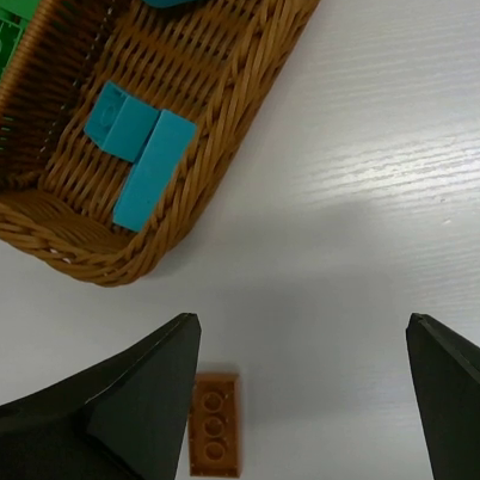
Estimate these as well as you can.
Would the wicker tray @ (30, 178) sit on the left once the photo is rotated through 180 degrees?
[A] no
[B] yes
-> [A]
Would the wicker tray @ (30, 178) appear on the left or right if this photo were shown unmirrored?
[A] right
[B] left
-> [B]
